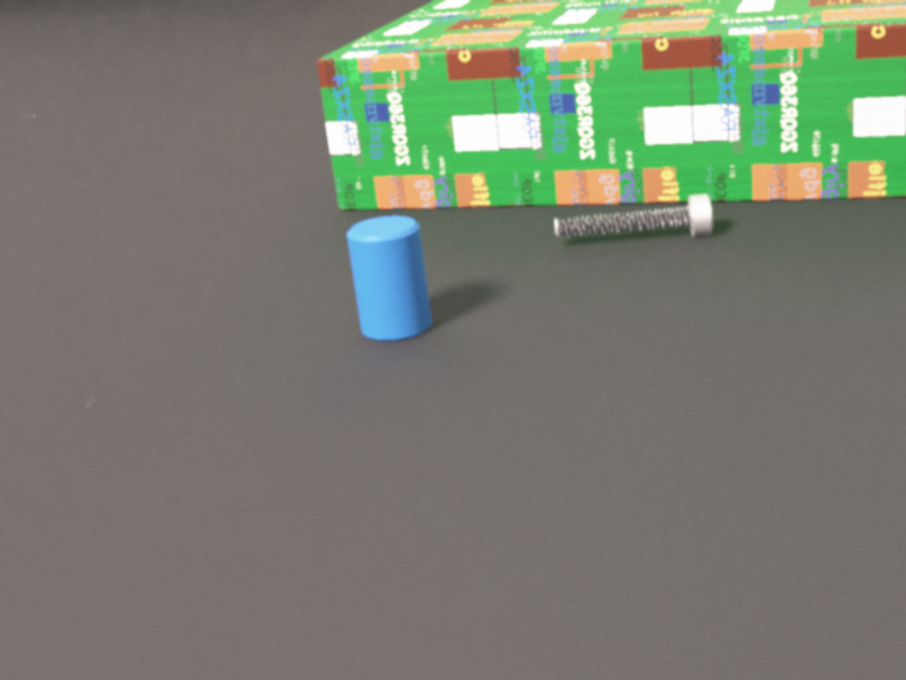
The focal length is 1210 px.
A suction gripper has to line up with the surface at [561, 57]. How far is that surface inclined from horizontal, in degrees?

90°

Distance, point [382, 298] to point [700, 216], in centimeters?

10 cm

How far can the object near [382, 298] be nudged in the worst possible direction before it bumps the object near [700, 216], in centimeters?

6 cm

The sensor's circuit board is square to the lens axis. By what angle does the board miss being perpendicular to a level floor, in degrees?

22°

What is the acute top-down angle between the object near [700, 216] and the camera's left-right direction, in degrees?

2°

